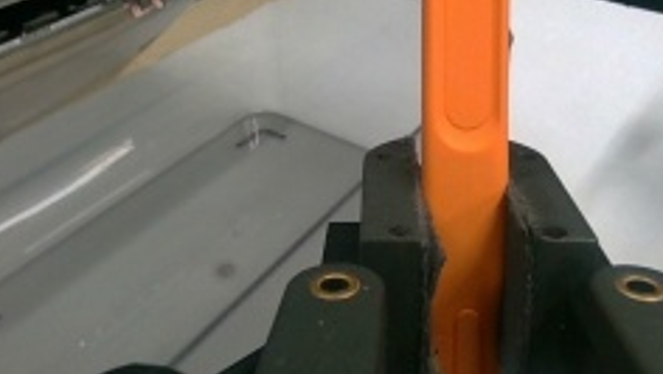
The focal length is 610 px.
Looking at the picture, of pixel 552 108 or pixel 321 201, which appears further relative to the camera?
pixel 552 108

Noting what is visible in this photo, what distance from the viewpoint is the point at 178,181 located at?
0.342 meters

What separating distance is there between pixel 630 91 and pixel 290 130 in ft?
0.739

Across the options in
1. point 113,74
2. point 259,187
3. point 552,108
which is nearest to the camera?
point 113,74

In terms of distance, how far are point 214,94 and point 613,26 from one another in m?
0.312

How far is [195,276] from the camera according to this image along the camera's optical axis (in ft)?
0.949

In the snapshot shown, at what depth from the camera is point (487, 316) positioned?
89 mm

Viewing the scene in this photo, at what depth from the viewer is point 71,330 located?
27.2 cm

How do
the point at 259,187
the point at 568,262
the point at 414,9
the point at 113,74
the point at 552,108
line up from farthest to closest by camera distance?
the point at 552,108, the point at 259,187, the point at 113,74, the point at 414,9, the point at 568,262

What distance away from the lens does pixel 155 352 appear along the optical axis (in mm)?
260

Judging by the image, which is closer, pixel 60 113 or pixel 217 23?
pixel 60 113

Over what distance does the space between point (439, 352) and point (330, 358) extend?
33mm

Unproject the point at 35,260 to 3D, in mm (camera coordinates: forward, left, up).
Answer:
(304, 138, -34)

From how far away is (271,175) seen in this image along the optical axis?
34.2 cm

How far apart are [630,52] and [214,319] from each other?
0.347 metres

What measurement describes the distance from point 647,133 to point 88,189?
316 millimetres

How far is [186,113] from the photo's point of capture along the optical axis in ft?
1.154

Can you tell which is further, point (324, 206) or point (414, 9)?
point (324, 206)

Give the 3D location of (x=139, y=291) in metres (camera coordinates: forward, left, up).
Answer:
(0.285, 0.085, -0.046)

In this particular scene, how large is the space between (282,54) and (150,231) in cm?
12.3

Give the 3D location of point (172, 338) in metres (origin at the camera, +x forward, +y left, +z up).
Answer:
(0.265, 0.065, -0.062)

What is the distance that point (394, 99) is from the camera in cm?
32.3

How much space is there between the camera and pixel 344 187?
0.330 meters
